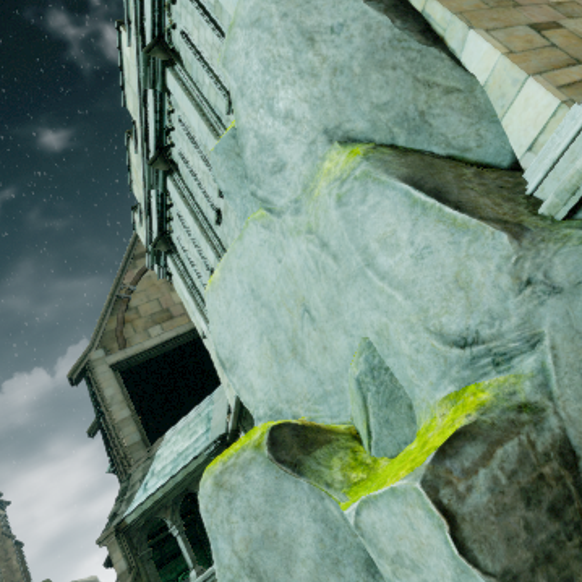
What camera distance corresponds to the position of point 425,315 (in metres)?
3.47

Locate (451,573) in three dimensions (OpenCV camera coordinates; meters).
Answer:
(0.82, 1.39, 2.74)

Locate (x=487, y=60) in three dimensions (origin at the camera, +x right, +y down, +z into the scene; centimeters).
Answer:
(157, -185, 378)

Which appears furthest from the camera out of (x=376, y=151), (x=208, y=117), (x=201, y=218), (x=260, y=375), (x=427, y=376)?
(x=201, y=218)

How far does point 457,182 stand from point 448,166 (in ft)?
0.81

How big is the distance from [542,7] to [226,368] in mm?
5205

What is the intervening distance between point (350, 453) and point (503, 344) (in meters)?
1.43

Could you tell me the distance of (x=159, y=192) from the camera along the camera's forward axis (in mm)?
14636

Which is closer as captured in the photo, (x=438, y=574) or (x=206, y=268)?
(x=438, y=574)

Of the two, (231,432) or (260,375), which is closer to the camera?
(260,375)

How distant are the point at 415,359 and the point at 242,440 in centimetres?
153

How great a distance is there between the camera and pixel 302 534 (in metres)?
3.83

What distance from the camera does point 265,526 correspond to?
3983 mm

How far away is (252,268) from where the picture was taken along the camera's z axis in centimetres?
569

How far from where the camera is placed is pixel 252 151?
537cm

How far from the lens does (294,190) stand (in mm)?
4917

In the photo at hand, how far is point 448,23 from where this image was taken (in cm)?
401

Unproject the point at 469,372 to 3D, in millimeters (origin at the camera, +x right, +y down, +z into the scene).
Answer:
(1129, 505, 3253)

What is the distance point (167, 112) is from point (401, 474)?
11.0 m

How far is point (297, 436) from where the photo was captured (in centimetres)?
409

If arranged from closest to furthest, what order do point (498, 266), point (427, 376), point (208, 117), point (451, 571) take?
point (451, 571)
point (498, 266)
point (427, 376)
point (208, 117)

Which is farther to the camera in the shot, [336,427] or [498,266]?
[336,427]

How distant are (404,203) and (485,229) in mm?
661
